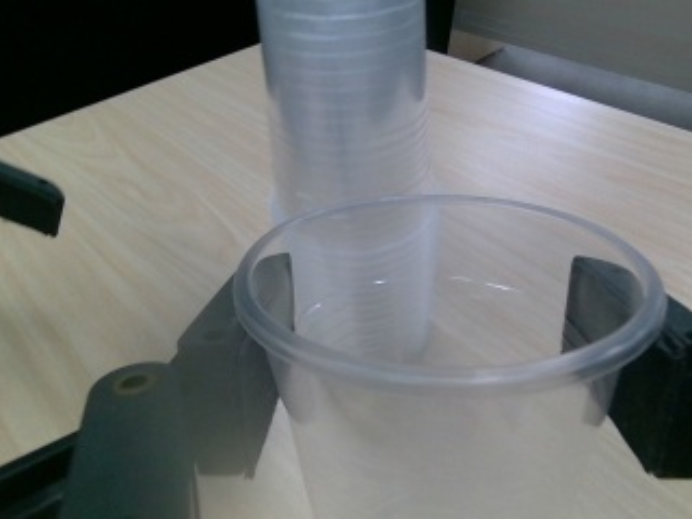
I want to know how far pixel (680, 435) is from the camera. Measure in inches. 3 in
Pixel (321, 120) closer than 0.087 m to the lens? No
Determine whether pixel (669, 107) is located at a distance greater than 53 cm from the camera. Yes
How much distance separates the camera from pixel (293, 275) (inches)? 5 in
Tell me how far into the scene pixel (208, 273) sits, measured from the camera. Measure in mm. 302 mm
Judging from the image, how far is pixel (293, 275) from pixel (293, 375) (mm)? 46 mm
